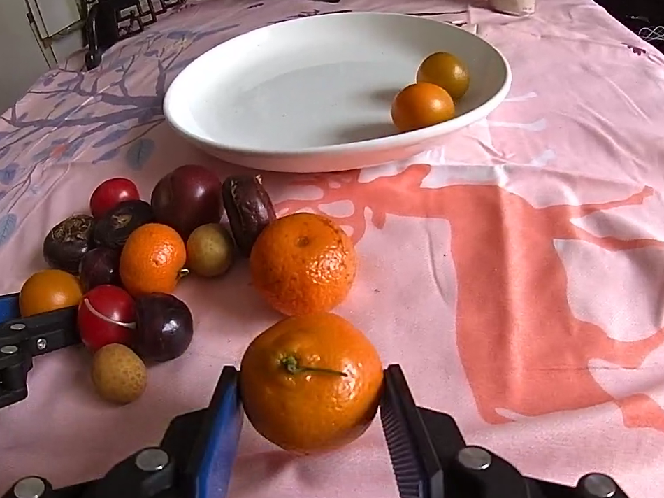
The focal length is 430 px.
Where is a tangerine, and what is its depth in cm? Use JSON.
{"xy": [311, 375], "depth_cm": 10.4}
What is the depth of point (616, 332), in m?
0.154
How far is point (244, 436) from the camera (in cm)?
15.0
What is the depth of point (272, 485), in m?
0.127
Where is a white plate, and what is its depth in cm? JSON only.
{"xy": [299, 94], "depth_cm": 31.8}
